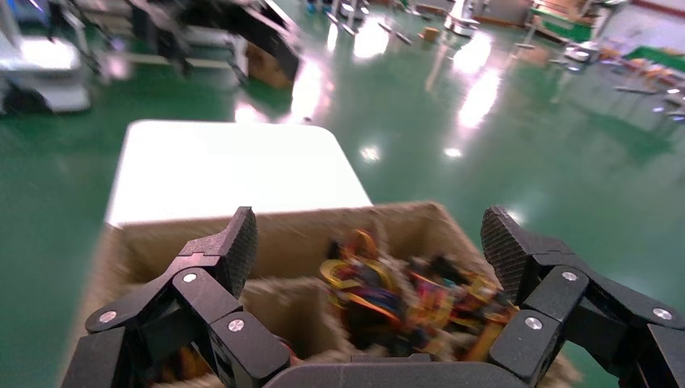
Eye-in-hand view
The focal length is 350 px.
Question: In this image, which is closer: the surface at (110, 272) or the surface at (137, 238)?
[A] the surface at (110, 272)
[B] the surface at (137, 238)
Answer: A

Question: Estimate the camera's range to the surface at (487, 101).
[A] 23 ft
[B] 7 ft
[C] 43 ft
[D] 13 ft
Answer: D

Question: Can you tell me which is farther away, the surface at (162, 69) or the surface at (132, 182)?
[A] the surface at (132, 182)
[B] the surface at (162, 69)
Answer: B

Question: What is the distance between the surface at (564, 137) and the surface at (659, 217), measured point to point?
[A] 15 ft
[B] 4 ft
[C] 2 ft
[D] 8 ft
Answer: B

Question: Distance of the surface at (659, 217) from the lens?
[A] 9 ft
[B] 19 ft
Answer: A

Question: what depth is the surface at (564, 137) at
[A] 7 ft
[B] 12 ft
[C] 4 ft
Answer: B

